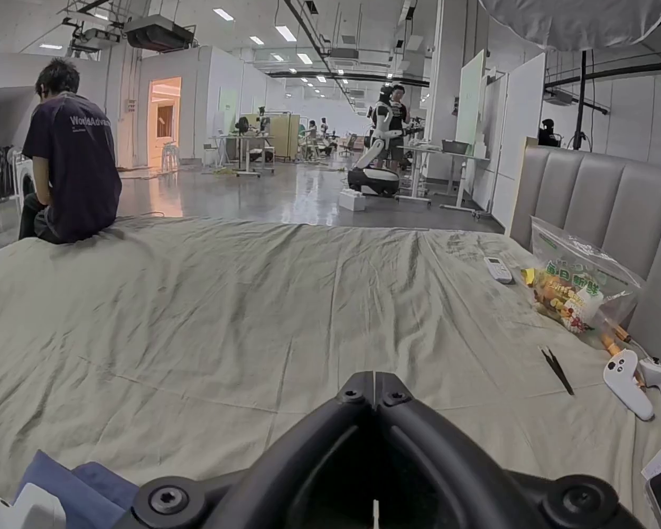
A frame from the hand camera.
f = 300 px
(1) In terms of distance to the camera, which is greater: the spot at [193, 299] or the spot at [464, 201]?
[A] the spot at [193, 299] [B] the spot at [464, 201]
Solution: [B] the spot at [464, 201]
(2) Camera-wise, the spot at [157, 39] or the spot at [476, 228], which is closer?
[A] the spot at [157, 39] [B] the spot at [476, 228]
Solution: [B] the spot at [476, 228]
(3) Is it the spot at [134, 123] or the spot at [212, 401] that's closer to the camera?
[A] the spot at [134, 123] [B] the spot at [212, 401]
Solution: [B] the spot at [212, 401]
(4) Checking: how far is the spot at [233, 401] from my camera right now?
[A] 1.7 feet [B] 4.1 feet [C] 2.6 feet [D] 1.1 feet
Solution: [D] 1.1 feet
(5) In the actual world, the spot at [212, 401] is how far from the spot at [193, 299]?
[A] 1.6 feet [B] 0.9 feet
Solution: [B] 0.9 feet
